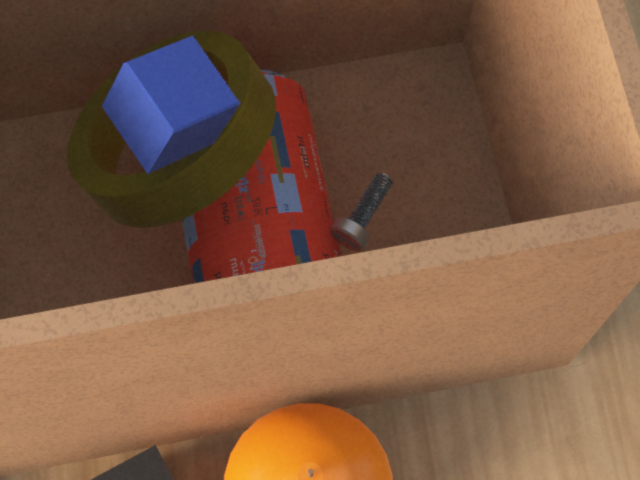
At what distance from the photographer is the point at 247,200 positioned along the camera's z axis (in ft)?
2.096

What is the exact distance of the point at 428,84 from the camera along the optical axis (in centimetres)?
74.4

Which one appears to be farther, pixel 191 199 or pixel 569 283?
pixel 191 199

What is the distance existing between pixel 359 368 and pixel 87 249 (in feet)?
0.589

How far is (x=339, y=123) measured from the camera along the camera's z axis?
73.4cm

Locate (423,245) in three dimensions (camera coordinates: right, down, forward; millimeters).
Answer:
(37, 2, 482)

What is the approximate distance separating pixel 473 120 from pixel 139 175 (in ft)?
0.711

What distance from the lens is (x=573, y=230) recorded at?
48.6cm

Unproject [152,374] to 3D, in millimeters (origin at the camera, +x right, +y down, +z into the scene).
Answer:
(-67, 54, 541)

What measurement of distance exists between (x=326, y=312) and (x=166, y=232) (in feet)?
0.728

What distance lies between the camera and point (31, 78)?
690 millimetres

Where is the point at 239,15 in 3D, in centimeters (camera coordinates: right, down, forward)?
(-4.0, -11.2, 67.2)

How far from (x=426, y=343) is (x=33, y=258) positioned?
23.0cm

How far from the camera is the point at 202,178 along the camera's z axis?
1.949ft

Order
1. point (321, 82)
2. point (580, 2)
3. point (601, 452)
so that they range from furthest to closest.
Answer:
point (321, 82), point (601, 452), point (580, 2)

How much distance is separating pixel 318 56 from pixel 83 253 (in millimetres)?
165

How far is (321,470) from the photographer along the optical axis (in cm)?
60.2

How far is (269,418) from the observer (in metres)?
0.627

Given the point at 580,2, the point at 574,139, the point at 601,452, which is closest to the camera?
the point at 580,2

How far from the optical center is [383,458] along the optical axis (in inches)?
24.61

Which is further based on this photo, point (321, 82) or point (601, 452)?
point (321, 82)

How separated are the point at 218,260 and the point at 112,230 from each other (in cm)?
9.6
